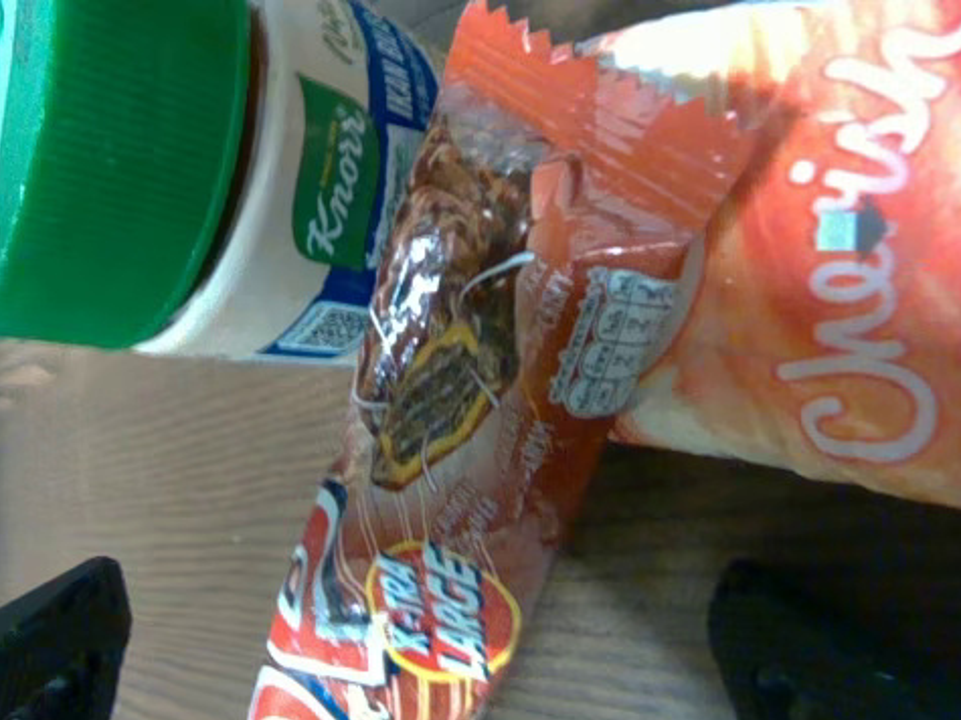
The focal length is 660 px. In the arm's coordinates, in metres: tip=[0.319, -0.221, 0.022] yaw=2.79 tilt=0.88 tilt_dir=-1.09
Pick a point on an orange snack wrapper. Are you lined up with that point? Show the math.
Orange snack wrapper: at (577, 170)
Spot straight below the gripper: (414, 596)
Error right in the picture ≈ 0.030 m
Error up in the picture ≈ 0.055 m
Picture right, in the arm's axes = (cos(yaw), sin(yaw)) = (cos(2.79), sin(2.79)) = (-0.939, 0.344)
Picture up, in the arm's axes = (-sin(yaw), cos(yaw)) = (-0.344, -0.939)
Move = error right × picture right + error up × picture up = 0.030 × (-0.939, 0.344) + 0.055 × (-0.344, -0.939) = (-0.047, -0.041) m
Target = tip + move = (0.319, -0.221) + (-0.047, -0.041) = (0.272, -0.262) m
Length of the move = √((-0.047)² + (-0.041)²) = 0.062 m
Lined up (within 0.02 m)? 0.062 ≥ 0.02, so no
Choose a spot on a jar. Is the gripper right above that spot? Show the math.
Jar: at (172, 140)
Spot straight below the gripper: (414, 596)
Error right in the picture ≈ -0.005 m
Error up in the picture ≈ 0.058 m
Picture right, in the arm's axes = (cos(yaw), sin(yaw)) = (cos(2.79), sin(2.79)) = (-0.939, 0.344)
Picture up, in the arm's axes = (-sin(yaw), cos(yaw)) = (-0.344, -0.939)
Move = error right × picture right + error up × picture up = -0.005 × (-0.939, 0.344) + 0.058 × (-0.344, -0.939) = (-0.015, -0.056) m
Target = tip + move = (0.319, -0.221) + (-0.015, -0.056) = (0.304, -0.277) m
Length of the move = √((-0.015)² + (-0.056)²) = 0.058 m
Lined up (within 0.02 m)? 0.058 ≥ 0.02, so no
